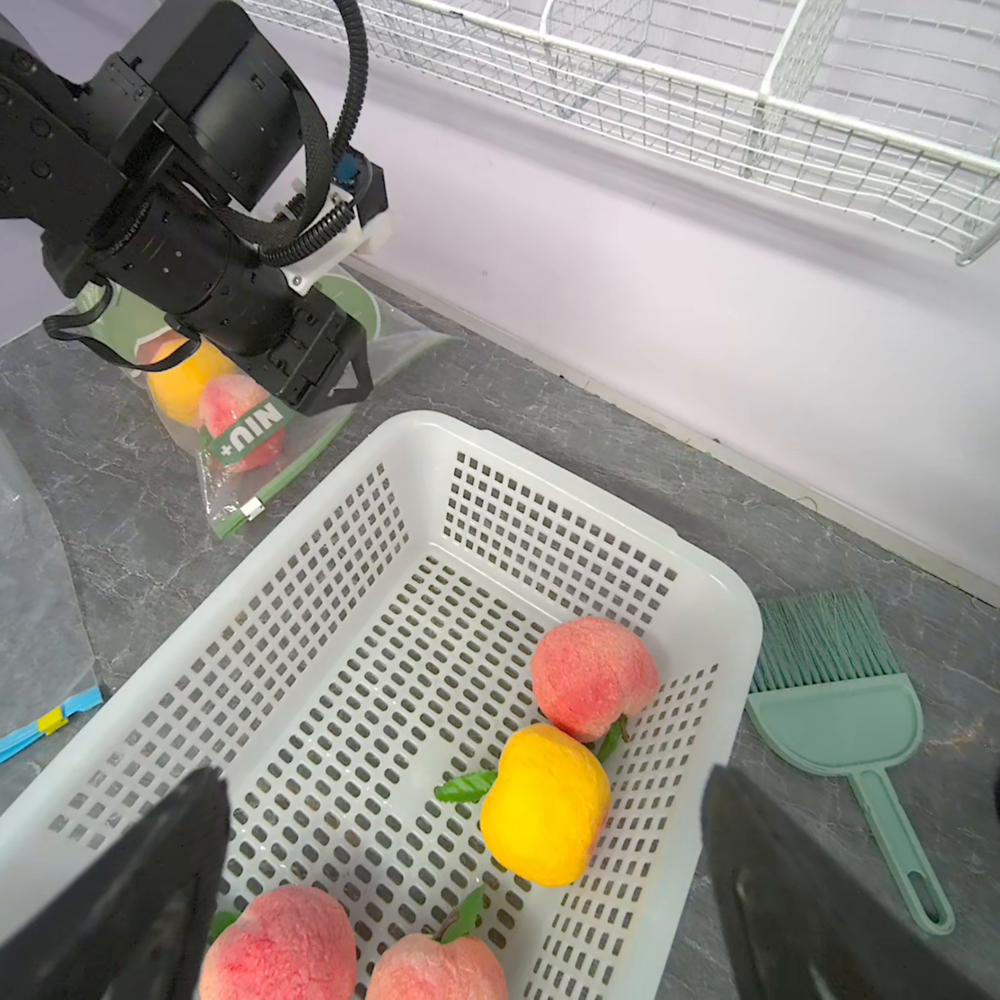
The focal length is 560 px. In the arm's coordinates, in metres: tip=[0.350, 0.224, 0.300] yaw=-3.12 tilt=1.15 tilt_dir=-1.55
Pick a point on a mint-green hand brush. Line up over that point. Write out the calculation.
Mint-green hand brush: pixel (844, 701)
Where the gripper would land: (452, 921)
Offset right in the picture ≈ 0.270 m
Offset up in the picture ≈ 0.122 m
Picture right, in the arm's axes = (cos(yaw), sin(yaw)) = (cos(-3.12), sin(-3.12)) = (-1.000, -0.022)
Picture up, in the arm's axes = (-sin(yaw), cos(yaw)) = (0.022, -1.000)
Move = offset right × picture right + offset up × picture up = 0.270 × (-1.000, -0.022) + 0.122 × (0.022, -1.000) = (-0.267, -0.128) m
Target = tip + move = (0.350, 0.224) + (-0.267, -0.128) = (0.083, 0.096) m
Distance to move = √((-0.267)² + (-0.128)²) = 0.296 m
Lined up already (within 0.02 m)? 0.296 ≥ 0.02, so no
